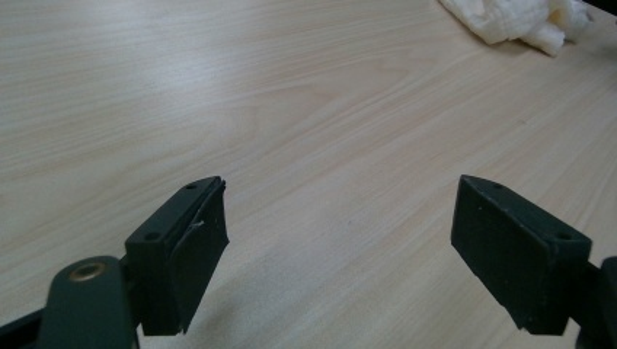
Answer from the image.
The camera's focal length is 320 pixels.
Question: Tell me the distance from the viewpoint to the cloth seen at column 515, row 18. Give it in cm. A rough figure will do.
Answer: That's 30 cm.

Question: Tell me the distance from the viewpoint to the surface at column 542, row 58. Give it in cm. A rough figure will do.
Answer: That's 31 cm.

Question: Tell me the distance from the viewpoint to the surface at column 57, row 26. Give it in cm. A rough figure will do.
Answer: That's 22 cm.

